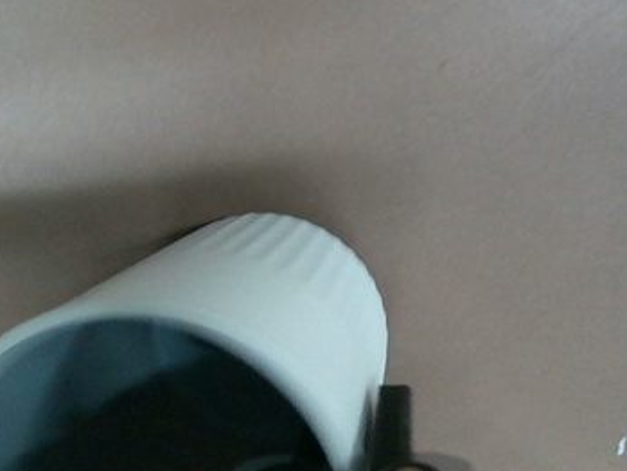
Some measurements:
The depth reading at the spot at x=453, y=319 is 22.3 centimetres.
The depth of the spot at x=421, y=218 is 21.6 centimetres.
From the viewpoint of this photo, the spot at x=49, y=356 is 18.1 centimetres away.
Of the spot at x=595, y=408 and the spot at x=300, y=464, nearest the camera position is the spot at x=300, y=464.
